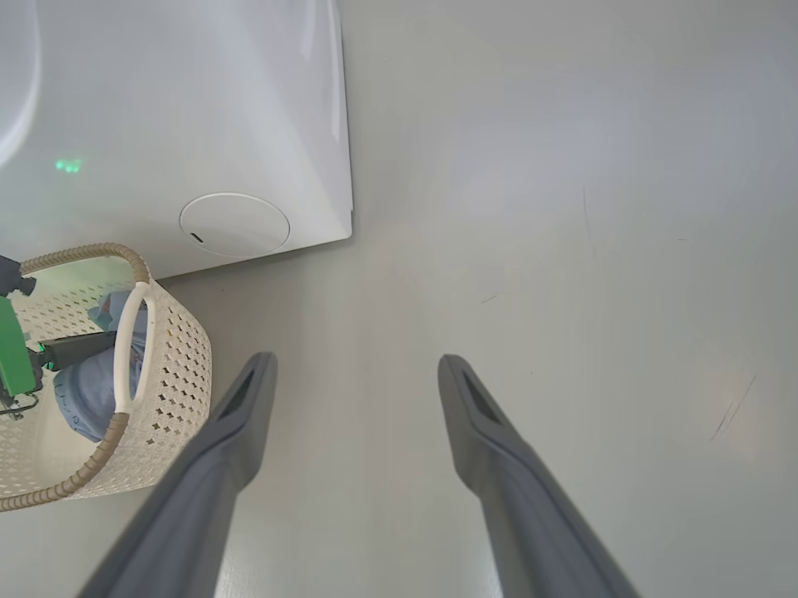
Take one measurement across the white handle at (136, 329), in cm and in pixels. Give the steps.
Actual size ≈ 10.3 cm
Edge pixels: (126, 411), (142, 281)
Size in pixels = √((142 − 126)² + (411 − 281)²) = 131 px
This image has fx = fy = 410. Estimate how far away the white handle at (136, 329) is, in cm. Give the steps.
Depth = focal length × actual size / size in pixels = 410 × 10.3 / 131 = 32.2 cm
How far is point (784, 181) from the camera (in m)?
0.351
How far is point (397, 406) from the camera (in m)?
0.371
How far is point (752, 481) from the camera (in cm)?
27.6
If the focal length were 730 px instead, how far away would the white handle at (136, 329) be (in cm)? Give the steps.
Depth = focal length × actual size / size in pixels = 730 × 10.3 / 131 = 57.4 cm
